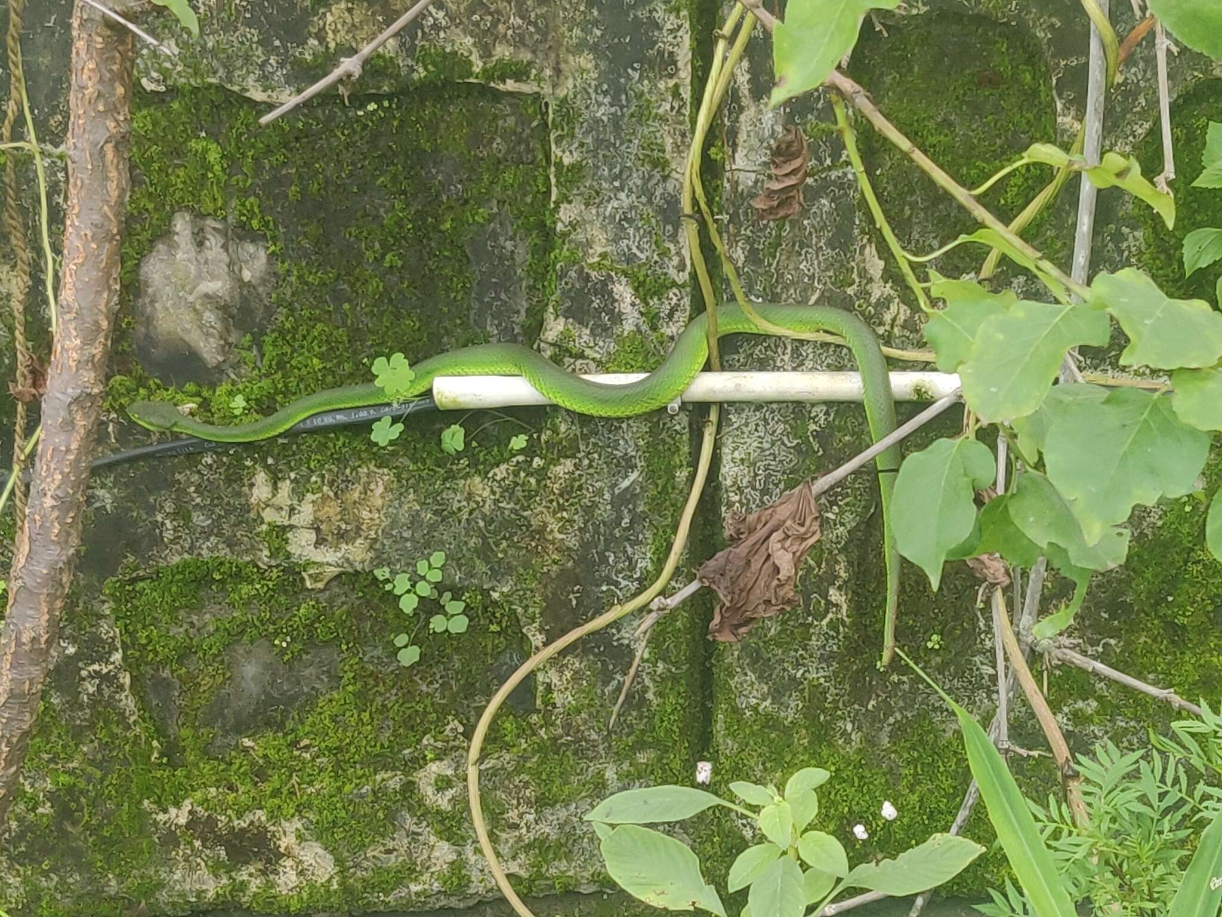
Quick check: width of the white pipe, in millimeters? A rough figure will do.
Answer: 18 mm
Quick check: width of the green vine stem seen at (x=874, y=200), in millimeters? A rough figure will do.
Answer: 6 mm
What distance separates the green vine stem seen at (x=874, y=200) from the black cable seen at (x=293, y=430)?
1. 434 mm
2. 146 mm
3. 749 mm
4. 252 mm
Answer: 1.
Tell me: the green vine stem seen at (x=874, y=200) or the black cable, which is nearer the camera?
1. the black cable
2. the green vine stem
Answer: 2.
How long is the white pipe?
1. 370 mm
2. 1361 mm
3. 709 mm
Answer: 1.
